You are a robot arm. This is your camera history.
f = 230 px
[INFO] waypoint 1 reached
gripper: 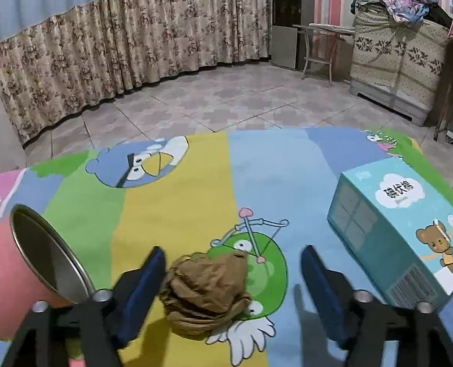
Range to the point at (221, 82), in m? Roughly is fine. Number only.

1.95

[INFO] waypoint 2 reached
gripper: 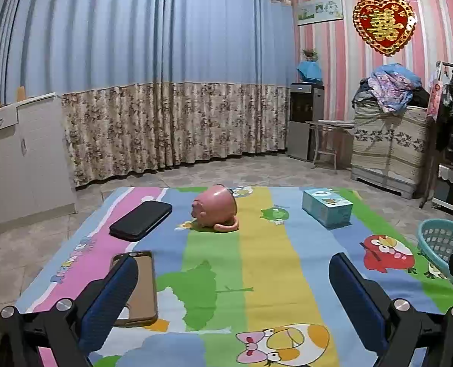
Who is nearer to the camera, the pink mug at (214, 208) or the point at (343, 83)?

pink mug at (214, 208)

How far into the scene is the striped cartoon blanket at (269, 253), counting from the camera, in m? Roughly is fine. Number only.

0.38

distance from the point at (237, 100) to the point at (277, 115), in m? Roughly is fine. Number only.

0.66

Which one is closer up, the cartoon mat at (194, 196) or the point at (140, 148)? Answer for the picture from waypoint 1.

cartoon mat at (194, 196)

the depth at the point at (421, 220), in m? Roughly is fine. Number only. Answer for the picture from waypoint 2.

1.33

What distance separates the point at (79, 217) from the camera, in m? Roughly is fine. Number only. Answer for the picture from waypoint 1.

0.18

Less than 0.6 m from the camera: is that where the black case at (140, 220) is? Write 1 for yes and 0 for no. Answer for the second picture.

1

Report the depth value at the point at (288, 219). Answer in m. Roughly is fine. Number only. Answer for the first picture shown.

0.17

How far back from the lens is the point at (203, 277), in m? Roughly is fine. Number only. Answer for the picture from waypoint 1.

0.10

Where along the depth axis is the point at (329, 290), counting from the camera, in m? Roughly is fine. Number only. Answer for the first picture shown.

0.08

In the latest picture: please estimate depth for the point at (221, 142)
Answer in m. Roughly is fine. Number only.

2.85

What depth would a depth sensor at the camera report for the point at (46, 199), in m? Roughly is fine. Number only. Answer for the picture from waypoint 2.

1.38

